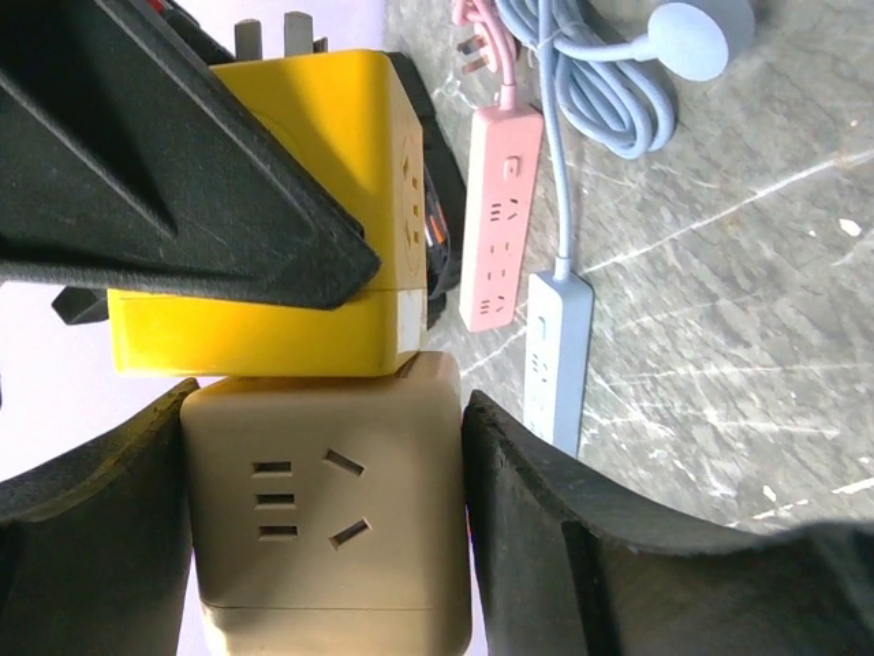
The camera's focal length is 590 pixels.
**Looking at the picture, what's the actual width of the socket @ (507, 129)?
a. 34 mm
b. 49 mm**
b

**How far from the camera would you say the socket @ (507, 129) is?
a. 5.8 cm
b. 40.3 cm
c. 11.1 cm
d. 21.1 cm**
b

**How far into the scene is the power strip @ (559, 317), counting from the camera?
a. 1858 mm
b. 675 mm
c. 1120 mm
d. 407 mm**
d

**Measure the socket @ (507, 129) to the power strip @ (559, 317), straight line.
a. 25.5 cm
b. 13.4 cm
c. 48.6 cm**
b

